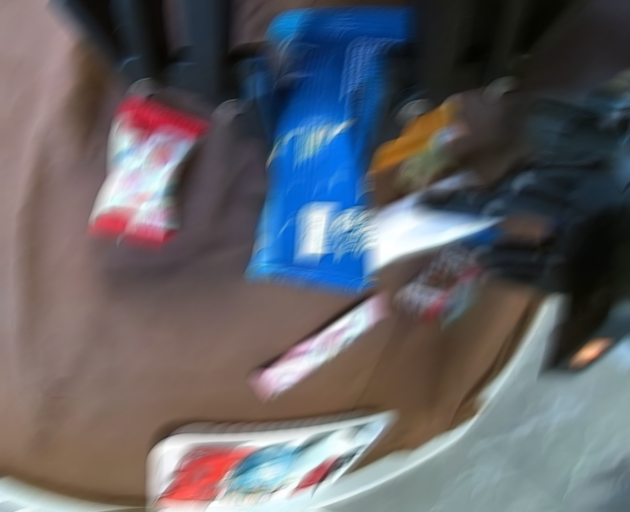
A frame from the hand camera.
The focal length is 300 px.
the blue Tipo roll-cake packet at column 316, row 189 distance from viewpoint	10.5 cm
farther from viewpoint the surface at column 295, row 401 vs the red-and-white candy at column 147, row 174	The surface at column 295, row 401
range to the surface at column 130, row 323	15.8 cm
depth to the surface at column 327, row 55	9.2 cm
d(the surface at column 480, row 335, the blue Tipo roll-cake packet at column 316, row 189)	46.0 cm
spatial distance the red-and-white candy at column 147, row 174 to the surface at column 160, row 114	3.1 cm
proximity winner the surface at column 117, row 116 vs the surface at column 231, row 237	The surface at column 117, row 116
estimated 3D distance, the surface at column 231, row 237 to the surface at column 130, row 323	9.1 cm
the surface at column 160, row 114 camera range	11.6 cm
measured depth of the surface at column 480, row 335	42.6 cm
